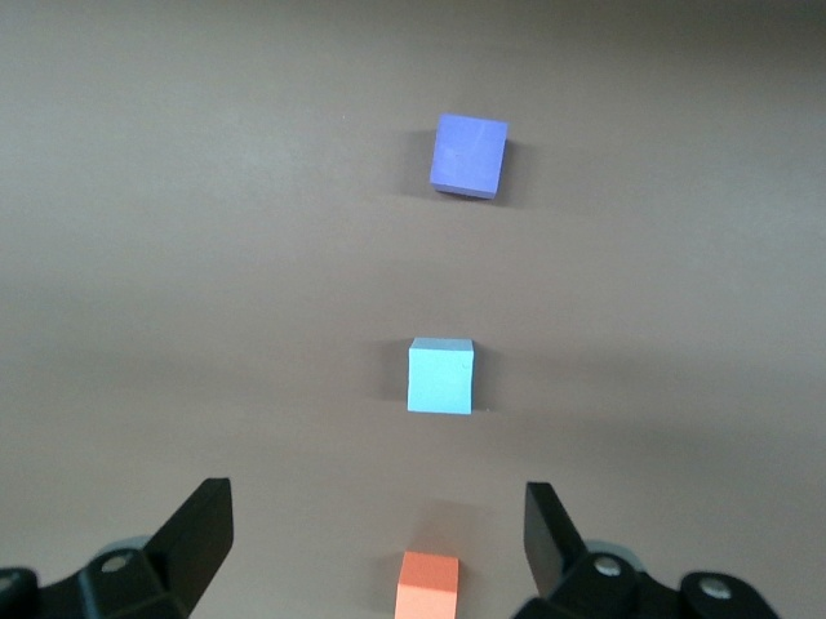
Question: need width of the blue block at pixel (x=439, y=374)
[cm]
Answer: 6.1 centimeters

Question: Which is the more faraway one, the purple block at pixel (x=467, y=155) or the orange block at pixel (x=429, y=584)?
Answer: the orange block

